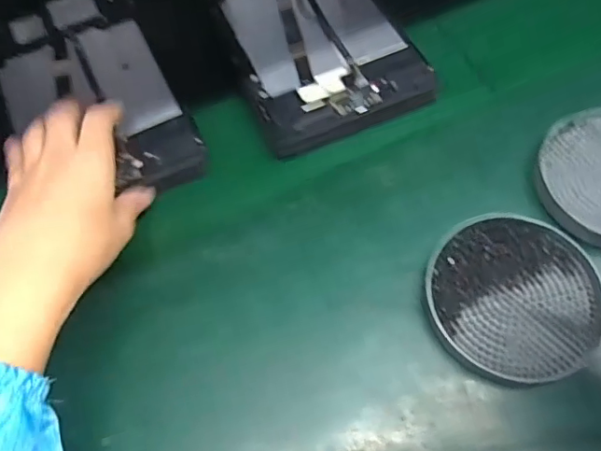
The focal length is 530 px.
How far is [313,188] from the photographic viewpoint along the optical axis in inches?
16.57

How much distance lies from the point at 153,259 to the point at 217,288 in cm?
5.3

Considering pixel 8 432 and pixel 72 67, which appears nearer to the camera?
pixel 8 432

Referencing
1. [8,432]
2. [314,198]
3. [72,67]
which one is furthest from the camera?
[72,67]

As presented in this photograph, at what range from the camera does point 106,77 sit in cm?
46.1

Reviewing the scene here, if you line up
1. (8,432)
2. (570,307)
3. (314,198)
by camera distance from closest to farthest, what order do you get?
(8,432) < (570,307) < (314,198)

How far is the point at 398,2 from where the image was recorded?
91.1 centimetres

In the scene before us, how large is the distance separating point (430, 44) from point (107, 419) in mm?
421

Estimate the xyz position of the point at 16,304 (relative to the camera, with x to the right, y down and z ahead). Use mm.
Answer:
(-149, 41, 273)

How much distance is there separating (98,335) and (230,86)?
0.23 m

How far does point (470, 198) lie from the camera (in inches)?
16.30

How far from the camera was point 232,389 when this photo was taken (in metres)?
0.39

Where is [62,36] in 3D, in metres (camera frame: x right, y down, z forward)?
(-0.223, -0.177, 0.482)

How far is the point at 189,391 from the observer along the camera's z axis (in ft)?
1.24

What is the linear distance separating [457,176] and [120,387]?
0.972 feet

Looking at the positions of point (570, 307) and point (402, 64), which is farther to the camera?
point (402, 64)

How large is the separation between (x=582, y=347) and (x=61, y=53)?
486 mm

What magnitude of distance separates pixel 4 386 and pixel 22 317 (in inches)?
1.42

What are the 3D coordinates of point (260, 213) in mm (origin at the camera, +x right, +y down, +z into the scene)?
(-32, -10, 412)

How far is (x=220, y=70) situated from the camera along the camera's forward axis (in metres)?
0.46

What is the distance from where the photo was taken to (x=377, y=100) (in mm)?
438

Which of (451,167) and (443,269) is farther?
(451,167)

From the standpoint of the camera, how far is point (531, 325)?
1.179ft
